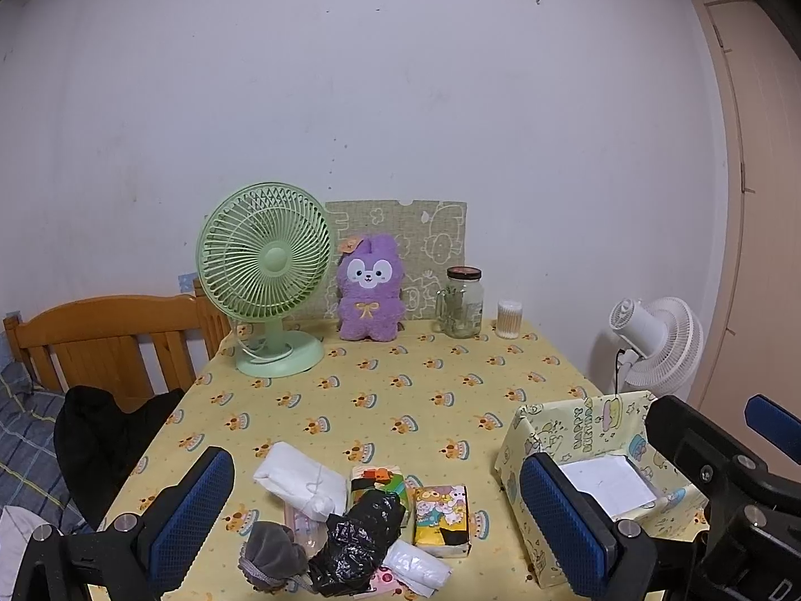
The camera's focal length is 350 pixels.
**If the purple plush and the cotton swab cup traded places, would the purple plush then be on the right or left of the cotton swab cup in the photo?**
right

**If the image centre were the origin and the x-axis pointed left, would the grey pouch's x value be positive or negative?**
positive

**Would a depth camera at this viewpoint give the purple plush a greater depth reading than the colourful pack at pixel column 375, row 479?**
yes

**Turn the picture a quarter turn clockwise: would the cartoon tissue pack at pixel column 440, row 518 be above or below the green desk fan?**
below

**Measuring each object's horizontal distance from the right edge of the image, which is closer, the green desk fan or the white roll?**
the white roll

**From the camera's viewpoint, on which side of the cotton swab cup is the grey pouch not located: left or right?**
right

